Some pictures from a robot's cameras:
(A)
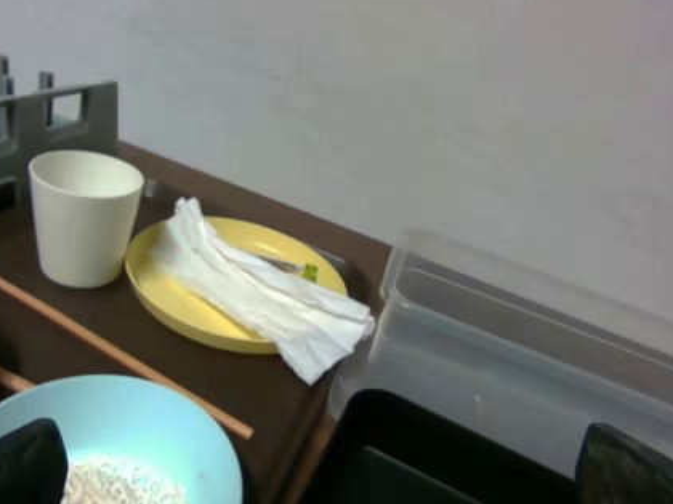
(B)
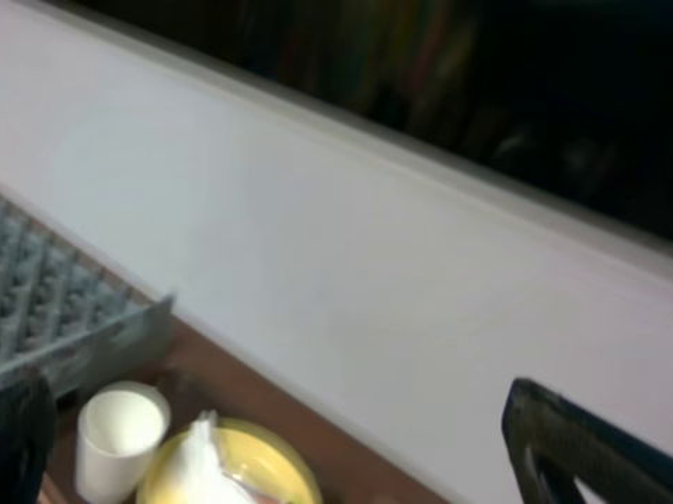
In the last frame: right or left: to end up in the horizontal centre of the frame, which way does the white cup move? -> right
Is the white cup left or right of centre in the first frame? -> left
